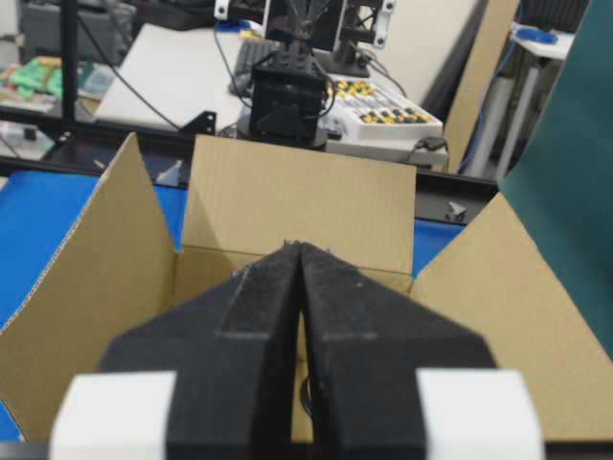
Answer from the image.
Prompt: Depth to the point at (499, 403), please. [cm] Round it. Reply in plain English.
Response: From the lens, the point at (499, 403) is about 8 centimeters away.

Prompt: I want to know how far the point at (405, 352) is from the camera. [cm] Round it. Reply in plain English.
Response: Relative to the camera, the point at (405, 352) sits at a depth of 9 centimeters.

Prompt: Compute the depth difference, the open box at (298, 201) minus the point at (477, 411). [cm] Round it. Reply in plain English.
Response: Taking the point at (477, 411) as the reference, the open box at (298, 201) is farther away by 43 centimeters.

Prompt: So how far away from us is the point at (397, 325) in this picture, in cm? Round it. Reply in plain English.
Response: The distance from the camera to the point at (397, 325) comes out to 10 centimeters.

